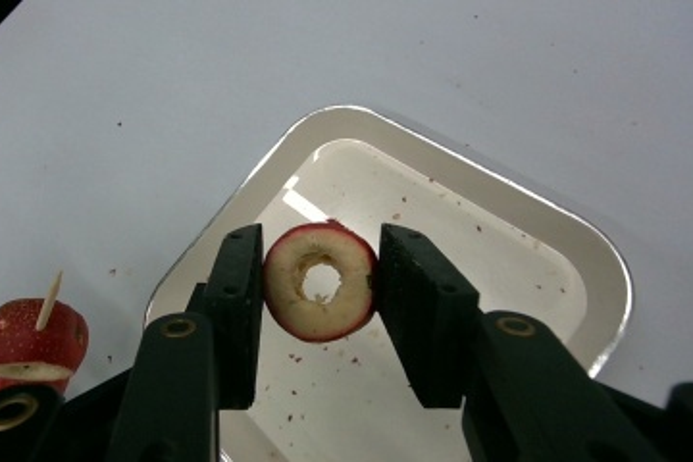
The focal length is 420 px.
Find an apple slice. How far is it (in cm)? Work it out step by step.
Pixel: (316, 245)
Edges: (320, 224), (320, 341)
Span in pixels = 341 − 224 = 117 px
Actual span ≈ 2.4 cm
Distance from the camera = focal length × actual span ÷ span in pixels = 420 × 2.4 ÷ 117 = 8.6 cm
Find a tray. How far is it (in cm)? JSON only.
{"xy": [357, 170], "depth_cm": 19.9}
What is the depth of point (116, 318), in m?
0.220
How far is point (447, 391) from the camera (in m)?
0.072
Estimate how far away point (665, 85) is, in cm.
16.9
